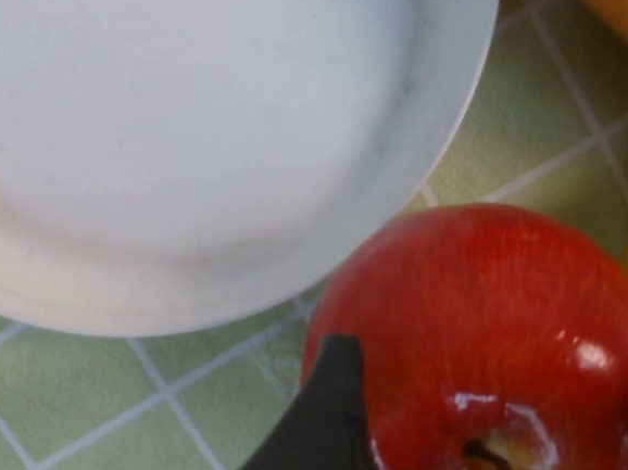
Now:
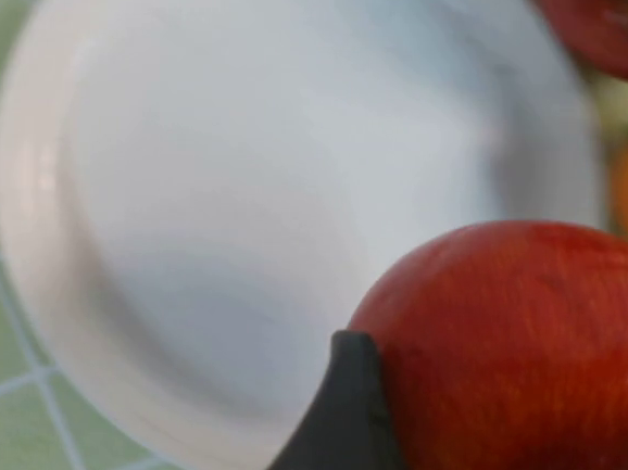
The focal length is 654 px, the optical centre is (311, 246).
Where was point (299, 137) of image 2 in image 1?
out of view
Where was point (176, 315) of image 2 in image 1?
[6, 162]
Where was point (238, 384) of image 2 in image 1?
[94, 228]
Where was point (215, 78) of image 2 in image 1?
out of view
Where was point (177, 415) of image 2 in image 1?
[25, 271]
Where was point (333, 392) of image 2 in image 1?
on the gripper
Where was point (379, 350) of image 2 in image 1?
on the gripper
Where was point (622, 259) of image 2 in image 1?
moved
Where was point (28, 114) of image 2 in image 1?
out of view
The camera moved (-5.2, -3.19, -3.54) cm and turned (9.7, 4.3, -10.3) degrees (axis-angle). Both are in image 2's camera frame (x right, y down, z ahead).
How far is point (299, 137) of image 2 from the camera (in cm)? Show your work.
Same point in image 1: out of view, so can't triangulate
Depth by eye: about 22.0 cm
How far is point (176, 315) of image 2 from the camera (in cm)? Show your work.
Same point in image 1: (6, 162)
Lens distortion: small
Without the rotation = (6, 162) rotated by (-9.7, -4.3, 10.3) degrees = (-40, 213)
Shift in x = -40 - 176 = -216 px
Pixels from centre = -40 - 311 = -351 px
Depth = (focal length * move right - pixels from centre * move ahead) / shift = (654 * (-5.2) - (-351) * (-3.54)) / (-216) = (-3400.8 - 1242.54) / (-216) = -4643.34 / (-216) = 21.5 cm
